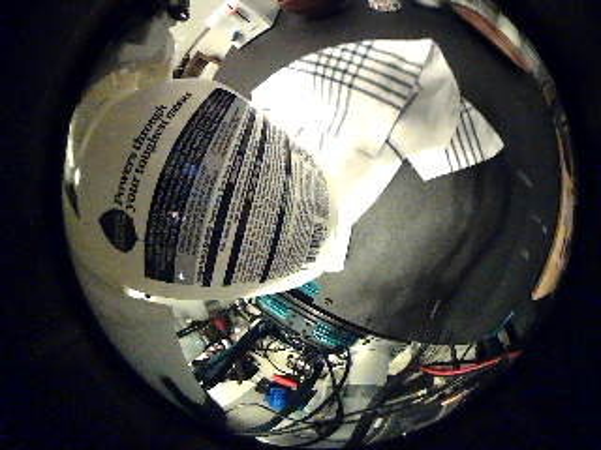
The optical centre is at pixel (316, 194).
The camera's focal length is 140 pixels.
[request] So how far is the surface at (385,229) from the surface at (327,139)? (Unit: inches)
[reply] 5.4 in
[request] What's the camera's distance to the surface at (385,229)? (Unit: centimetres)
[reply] 16.4 cm
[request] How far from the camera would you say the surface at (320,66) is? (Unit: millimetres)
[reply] 118 mm
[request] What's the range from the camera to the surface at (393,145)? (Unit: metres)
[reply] 0.146 m
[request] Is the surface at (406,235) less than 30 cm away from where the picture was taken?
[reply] Yes
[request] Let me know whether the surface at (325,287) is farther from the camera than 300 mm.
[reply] No
